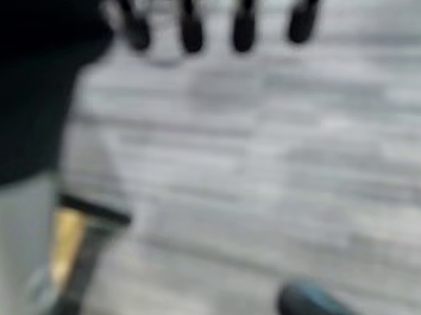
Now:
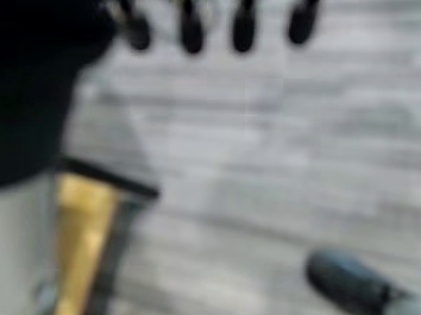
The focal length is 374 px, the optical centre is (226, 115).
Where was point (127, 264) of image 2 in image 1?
[94, 294]
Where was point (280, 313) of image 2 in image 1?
out of view
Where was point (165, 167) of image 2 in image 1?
[139, 192]
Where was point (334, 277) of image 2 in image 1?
[304, 311]
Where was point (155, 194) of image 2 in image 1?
[126, 220]
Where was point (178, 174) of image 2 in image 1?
[152, 199]
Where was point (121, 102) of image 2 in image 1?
[97, 124]
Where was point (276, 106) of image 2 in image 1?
[252, 133]
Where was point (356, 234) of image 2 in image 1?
[327, 266]
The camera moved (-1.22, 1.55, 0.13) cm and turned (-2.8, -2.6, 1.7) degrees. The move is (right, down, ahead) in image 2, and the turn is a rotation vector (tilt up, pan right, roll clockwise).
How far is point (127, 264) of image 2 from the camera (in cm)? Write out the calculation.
In image 1: (94, 294)
Lens distortion: small
With the camera's turn undone = (94, 294) rotated by (2.8, 2.6, -1.7) degrees = (120, 273)
Disparity in y = 273 - 264 = 9 px, too small to triangulate
Depth by eye ≈ 68.3 cm
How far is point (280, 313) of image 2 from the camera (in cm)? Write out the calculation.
In image 1: out of view, so can't triangulate
Depth by eye ≈ 56.5 cm
